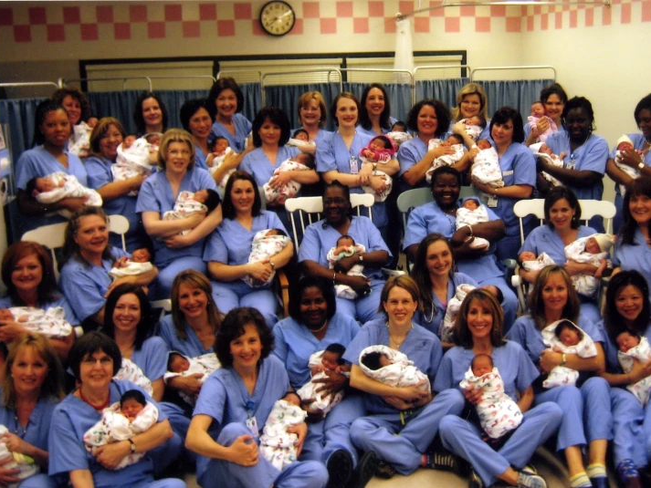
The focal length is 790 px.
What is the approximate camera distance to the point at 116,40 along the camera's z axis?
7202 mm

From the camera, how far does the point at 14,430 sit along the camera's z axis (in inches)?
113

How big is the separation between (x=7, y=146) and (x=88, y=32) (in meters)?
3.63

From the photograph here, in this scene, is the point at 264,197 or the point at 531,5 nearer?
the point at 264,197

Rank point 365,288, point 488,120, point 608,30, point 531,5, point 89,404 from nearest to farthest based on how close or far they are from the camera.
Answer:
point 89,404
point 365,288
point 488,120
point 608,30
point 531,5

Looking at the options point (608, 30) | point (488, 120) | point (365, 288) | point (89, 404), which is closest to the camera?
point (89, 404)

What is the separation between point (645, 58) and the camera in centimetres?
568

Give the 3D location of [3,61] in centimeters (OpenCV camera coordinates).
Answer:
(-291, -165, 708)

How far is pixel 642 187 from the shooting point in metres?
3.64

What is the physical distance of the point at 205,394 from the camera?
2982mm

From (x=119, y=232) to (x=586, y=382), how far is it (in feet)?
7.69

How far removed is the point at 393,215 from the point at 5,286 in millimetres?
2164

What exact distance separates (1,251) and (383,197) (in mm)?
2043

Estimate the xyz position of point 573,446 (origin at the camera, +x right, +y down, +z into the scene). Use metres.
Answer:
(0.98, 0.80, 3.09)

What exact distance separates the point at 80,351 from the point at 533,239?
2.30 m

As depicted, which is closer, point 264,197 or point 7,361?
point 7,361

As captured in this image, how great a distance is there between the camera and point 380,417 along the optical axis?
3.32 meters

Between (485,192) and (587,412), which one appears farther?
(485,192)

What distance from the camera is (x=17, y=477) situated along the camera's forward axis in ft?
9.21

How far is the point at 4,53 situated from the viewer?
7.08 metres

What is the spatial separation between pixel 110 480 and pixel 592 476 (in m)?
1.82

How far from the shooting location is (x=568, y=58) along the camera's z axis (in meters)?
6.84

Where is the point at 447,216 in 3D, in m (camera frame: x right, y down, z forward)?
(0.65, -0.15, 4.18)
